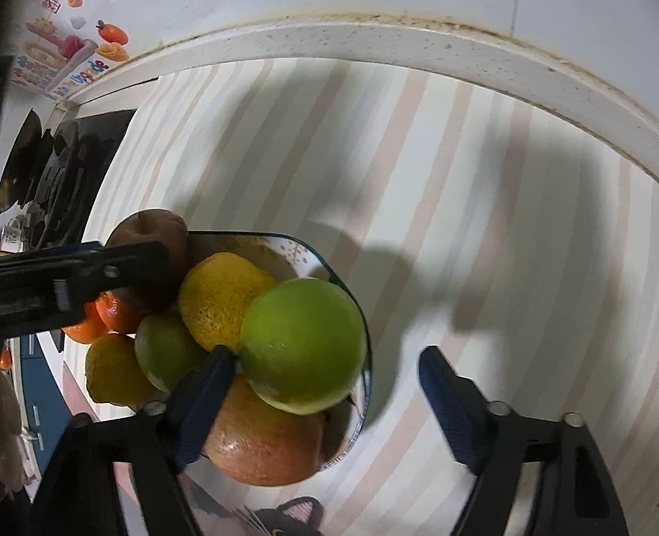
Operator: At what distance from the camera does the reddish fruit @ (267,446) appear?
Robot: 10.9 cm
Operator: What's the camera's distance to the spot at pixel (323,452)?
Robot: 13.3 cm
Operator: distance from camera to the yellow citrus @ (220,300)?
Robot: 14.0 cm
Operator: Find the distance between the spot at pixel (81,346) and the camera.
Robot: 28.2 cm
